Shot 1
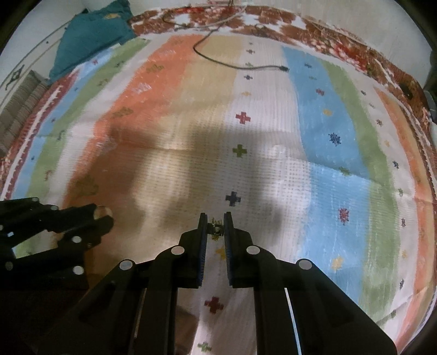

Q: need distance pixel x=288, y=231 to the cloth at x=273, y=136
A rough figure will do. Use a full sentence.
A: The cloth at x=273, y=136 lies at a distance from pixel x=288, y=231 of about 12 cm.
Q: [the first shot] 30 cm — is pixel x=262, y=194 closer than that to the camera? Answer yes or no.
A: Yes
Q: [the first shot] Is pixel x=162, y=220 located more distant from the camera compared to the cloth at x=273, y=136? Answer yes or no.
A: No
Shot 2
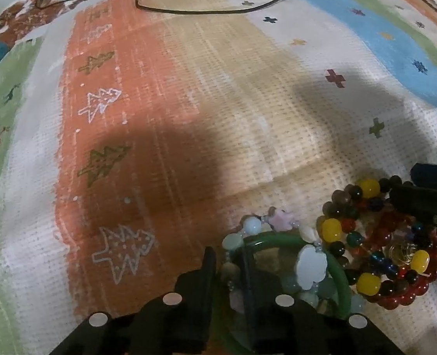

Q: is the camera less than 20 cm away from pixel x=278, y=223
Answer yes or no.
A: Yes
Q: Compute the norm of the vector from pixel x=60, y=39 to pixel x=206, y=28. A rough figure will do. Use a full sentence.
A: A string stretched from pixel x=60, y=39 to pixel x=206, y=28 would measure 23 cm.
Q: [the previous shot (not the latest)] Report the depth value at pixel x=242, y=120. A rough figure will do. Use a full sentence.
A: Pixel x=242, y=120 sits 21 cm from the camera.
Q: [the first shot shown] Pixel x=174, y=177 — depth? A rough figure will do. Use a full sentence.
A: Pixel x=174, y=177 sits 19 cm from the camera.
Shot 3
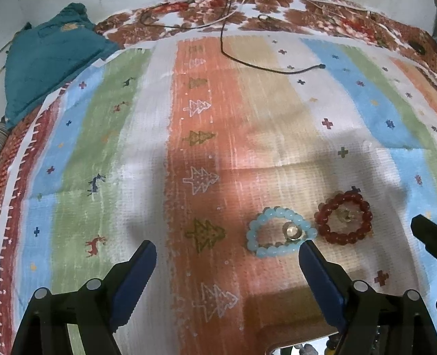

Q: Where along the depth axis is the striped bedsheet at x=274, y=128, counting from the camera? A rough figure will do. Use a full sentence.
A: The z-distance from the camera to the striped bedsheet at x=274, y=128 is 28 cm.
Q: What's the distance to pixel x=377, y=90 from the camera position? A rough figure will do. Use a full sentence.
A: The camera depth at pixel x=377, y=90 is 32 cm.
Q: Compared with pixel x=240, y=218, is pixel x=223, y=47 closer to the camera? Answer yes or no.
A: No
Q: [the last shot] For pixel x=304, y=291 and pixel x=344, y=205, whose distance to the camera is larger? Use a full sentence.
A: Seen from the camera, of pixel x=304, y=291 and pixel x=344, y=205 the further one is pixel x=344, y=205.
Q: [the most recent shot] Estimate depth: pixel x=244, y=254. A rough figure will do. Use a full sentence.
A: The estimated depth of pixel x=244, y=254 from the camera is 20 cm.
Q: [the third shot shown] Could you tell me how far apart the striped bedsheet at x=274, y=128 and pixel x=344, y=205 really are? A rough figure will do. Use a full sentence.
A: A straight line from the striped bedsheet at x=274, y=128 to pixel x=344, y=205 would be 14 cm long.
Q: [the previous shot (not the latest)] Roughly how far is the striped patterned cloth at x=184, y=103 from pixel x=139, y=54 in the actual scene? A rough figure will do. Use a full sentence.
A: The straight-line distance between the striped patterned cloth at x=184, y=103 and pixel x=139, y=54 is 9 cm.
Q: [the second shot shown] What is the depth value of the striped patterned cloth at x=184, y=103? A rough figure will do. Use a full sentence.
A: Measured from the camera, the striped patterned cloth at x=184, y=103 is 17 cm away.
